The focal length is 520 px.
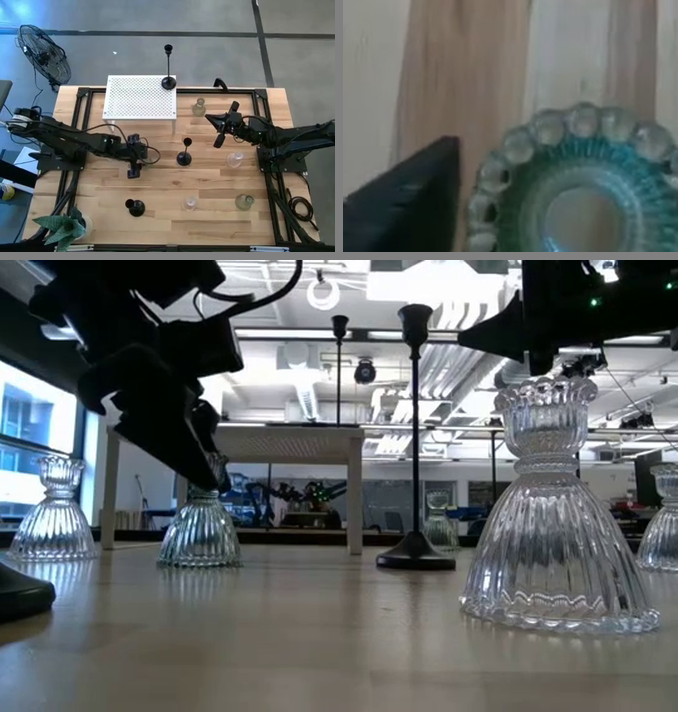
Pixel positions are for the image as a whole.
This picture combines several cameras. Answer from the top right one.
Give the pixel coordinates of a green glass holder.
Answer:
(587, 230)

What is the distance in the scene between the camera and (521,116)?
0.576 ft

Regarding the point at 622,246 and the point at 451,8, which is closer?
the point at 622,246

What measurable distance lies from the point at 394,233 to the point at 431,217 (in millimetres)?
16

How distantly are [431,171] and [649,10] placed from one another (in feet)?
0.385

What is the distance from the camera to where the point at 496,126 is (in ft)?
0.578

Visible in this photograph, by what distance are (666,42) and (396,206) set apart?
126mm

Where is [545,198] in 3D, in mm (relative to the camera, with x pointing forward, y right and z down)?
(105, 7, 14)

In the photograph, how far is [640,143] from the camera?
100 millimetres

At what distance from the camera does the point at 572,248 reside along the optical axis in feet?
0.342

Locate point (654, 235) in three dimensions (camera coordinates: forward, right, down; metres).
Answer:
(0.100, 0.028, 0.021)

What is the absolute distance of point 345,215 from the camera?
74 mm

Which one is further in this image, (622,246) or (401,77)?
(401,77)

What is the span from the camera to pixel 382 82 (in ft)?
0.602

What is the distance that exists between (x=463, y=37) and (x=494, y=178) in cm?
9.2

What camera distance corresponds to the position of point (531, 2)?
0.597 feet

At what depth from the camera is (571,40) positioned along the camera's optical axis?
0.585 feet
